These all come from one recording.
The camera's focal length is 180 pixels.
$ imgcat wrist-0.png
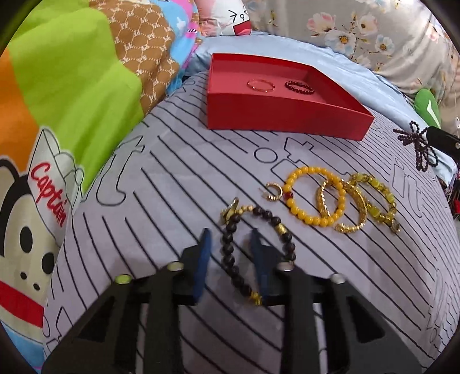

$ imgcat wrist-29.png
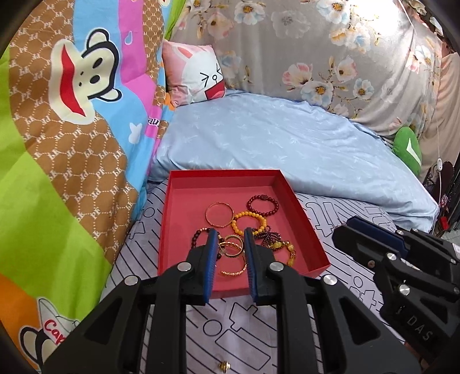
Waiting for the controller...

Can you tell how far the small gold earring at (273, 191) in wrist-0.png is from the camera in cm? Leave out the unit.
15.6
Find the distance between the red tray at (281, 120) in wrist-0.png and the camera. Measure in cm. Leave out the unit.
19.7
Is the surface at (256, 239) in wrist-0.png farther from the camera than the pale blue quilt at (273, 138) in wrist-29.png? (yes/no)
no
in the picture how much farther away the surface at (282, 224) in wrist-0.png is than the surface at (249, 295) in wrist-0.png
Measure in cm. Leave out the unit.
3.3
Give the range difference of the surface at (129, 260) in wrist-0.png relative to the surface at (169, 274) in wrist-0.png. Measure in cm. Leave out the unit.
3.8
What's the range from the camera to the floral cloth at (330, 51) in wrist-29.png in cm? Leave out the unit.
67.7
